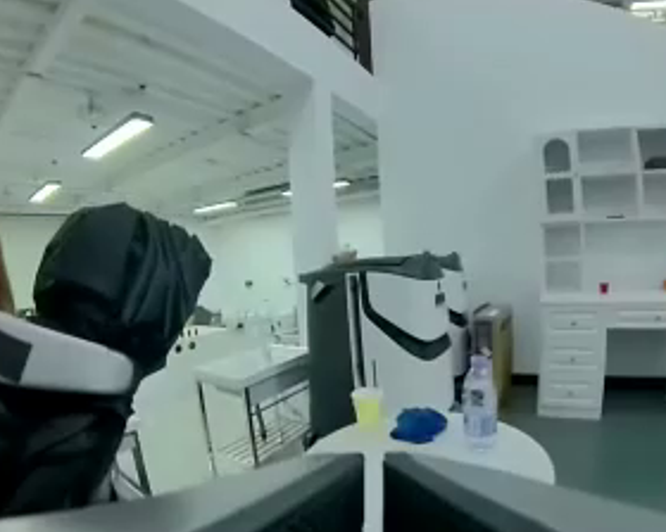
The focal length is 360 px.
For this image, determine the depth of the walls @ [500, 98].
245 centimetres
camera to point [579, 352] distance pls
177 centimetres
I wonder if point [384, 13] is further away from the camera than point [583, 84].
Yes
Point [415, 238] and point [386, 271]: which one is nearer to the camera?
Point [386, 271]
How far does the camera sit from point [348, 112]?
286 centimetres
